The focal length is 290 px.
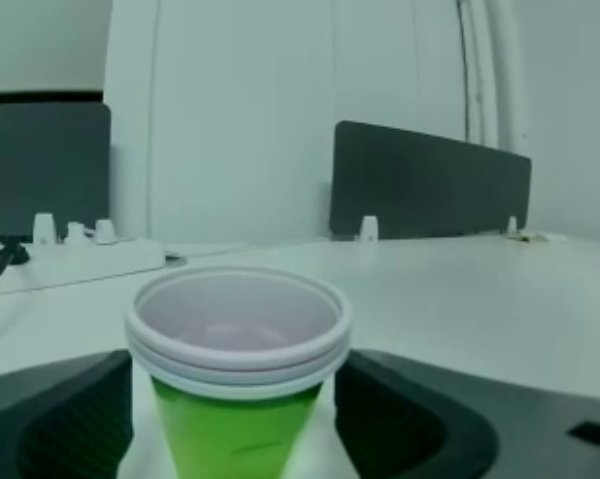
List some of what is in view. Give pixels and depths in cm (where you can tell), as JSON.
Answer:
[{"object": "power strip", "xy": [76, 263], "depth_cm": 28.3}, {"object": "white table", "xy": [534, 296]}, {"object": "green paper cup", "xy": [238, 384], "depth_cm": 6.4}]

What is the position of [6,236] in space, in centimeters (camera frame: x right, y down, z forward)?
(-50.2, 0.6, 35.8)

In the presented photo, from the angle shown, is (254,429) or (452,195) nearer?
(254,429)

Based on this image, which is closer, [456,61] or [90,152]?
[90,152]

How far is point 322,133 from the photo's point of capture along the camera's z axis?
26.51 inches

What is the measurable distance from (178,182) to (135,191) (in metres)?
0.089

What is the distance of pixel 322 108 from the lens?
662 mm

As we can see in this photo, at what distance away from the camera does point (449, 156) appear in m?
0.702

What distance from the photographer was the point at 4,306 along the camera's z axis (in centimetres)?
18.6

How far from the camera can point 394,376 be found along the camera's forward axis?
73mm

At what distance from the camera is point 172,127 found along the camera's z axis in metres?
0.523

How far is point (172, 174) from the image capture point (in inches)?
21.25

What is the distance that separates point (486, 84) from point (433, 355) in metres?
0.959

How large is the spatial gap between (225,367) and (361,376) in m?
0.039

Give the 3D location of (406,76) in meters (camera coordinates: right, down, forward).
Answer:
(0.315, -0.450, 0.762)

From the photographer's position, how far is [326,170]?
69.2cm

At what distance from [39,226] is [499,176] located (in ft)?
3.697

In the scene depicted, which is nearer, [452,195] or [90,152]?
[90,152]
